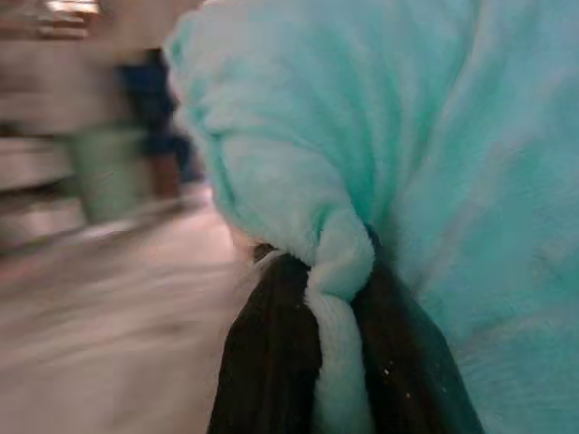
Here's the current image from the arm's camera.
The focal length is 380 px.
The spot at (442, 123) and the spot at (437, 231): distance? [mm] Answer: about 31 millimetres
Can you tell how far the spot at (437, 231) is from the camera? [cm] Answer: about 9.1 centimetres
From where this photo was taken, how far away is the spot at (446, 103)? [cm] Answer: about 10.4 centimetres
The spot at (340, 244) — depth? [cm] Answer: about 6.8 centimetres
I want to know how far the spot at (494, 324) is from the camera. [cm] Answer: about 7.8 centimetres
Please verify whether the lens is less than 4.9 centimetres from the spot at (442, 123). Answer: nope
